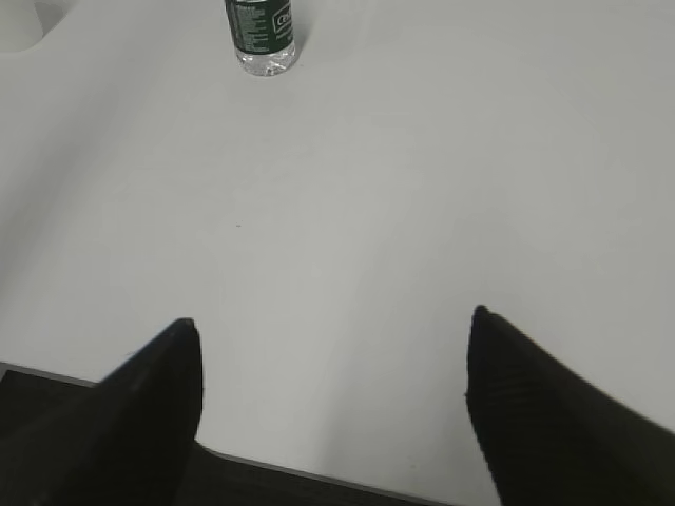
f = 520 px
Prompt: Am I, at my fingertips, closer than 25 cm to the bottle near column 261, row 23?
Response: no

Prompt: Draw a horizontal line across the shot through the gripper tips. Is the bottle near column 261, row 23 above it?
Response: yes

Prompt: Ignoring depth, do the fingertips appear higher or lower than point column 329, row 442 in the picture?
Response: higher

